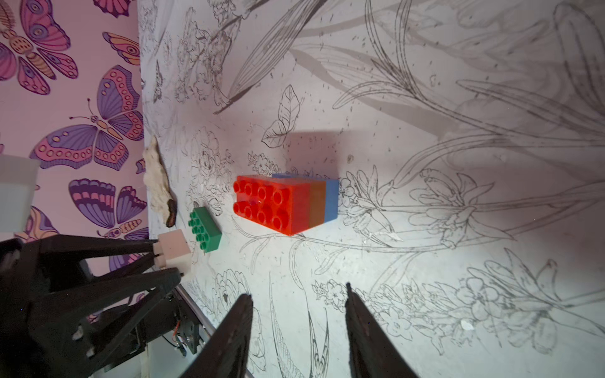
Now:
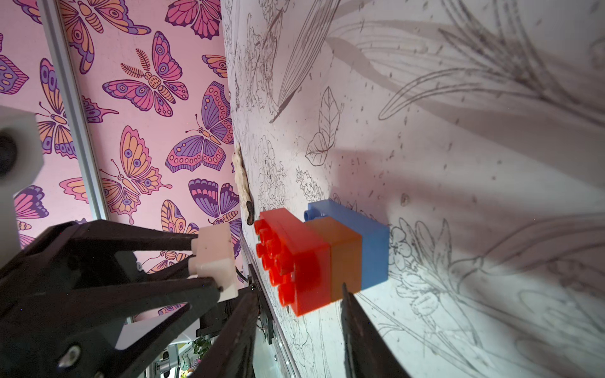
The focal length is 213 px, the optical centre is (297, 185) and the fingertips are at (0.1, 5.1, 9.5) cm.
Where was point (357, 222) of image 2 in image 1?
[317, 179]
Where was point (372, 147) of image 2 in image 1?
[327, 127]
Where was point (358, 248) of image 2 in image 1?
[323, 191]
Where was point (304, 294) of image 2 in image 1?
[294, 218]
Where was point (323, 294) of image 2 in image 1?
[305, 220]
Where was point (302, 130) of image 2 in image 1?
[259, 119]
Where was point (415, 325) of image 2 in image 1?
[356, 240]
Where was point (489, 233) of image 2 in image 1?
[396, 166]
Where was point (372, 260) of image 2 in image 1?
[330, 201]
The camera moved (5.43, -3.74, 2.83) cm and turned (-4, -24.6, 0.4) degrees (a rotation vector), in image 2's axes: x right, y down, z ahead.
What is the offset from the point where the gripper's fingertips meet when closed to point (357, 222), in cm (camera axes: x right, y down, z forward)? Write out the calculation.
In image 1: (317, 179)
Lens distortion: small
Without the rotation = (317, 179) rotated by (4, 24.6, -0.4) degrees = (420, 161)
Shift in x = 420 - 357 = 63 px
Pixels from centre = 420 - 297 = 123 px
Depth = (focal length * move right - pixels from centre * move ahead) / shift = (213 * 5.43 - 123 * 2.83) / 63 = (1156.59 - 348.09) / 63 = 808.5 / 63 = 12.8 cm
Right of the camera = (x - centre x) * depth / focal length = (357 - 297) * 12.8 / 213 = 3.6 cm
Down from the camera = (y - centre y) * depth / focal length = (222 - 185) * 12.8 / 213 = 2.2 cm
Offset = (right, down, depth) - fingertips = (3.6, 2.2, 12.8) - (0.1, 5.1, 9.5) = (3.5, -2.9, 3.3) cm
Between the fingers? no
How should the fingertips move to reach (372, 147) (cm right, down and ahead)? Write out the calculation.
In image 1: (327, 127)
Lens distortion: small
Without the rotation = (327, 127) rotated by (4, 24.6, -0.4) degrees = (435, 98)
Shift in x = 435 - 372 = 63 px
Pixels from centre = 435 - 297 = 138 px
Depth = (focal length * move right - pixels from centre * move ahead) / shift = (213 * 5.43 - 138 * 2.83) / 63 = (1156.59 - 390.54) / 63 = 766.05 / 63 = 12.2 cm
Right of the camera ~ 4.3 cm
Down from the camera ~ -2.0 cm
Offset = (right, down, depth) - fingertips = (4.3, -2.0, 12.2) - (0.1, 5.1, 9.5) = (4.2, -7.1, 2.7) cm
Between the fingers? no
